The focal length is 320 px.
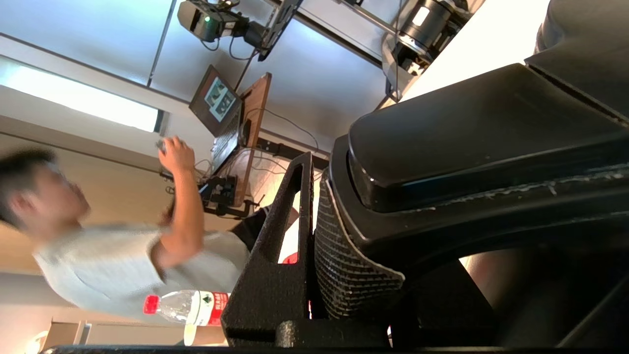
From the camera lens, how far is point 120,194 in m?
2.712

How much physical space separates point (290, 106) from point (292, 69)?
0.237m

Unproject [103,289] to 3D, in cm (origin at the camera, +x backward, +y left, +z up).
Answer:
(-76.8, 52.1, -25.9)

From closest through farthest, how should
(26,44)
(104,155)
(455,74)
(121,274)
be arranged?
(455,74) → (121,274) → (26,44) → (104,155)

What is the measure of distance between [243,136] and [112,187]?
210.5 centimetres

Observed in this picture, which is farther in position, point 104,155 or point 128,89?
point 104,155

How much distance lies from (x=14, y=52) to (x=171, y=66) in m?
0.654

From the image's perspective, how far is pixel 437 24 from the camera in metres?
1.038

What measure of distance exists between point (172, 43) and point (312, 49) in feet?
2.121

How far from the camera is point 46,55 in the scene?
4.551 ft

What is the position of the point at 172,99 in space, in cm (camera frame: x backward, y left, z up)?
(-163.8, 74.6, 43.5)

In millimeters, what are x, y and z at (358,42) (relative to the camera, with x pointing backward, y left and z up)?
(-1599, -213, 712)

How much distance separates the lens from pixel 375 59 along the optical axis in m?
1.669

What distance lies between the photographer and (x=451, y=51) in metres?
0.405

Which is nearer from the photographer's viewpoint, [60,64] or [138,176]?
[60,64]

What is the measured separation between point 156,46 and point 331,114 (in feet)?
3.179

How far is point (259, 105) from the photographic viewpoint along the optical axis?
1202mm

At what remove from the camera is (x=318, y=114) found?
1.882 metres

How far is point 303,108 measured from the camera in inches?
72.47

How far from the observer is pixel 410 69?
1.363 m

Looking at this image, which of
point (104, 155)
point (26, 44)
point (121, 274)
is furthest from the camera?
point (104, 155)

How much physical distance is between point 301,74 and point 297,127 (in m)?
0.359

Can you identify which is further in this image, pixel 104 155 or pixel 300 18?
pixel 104 155
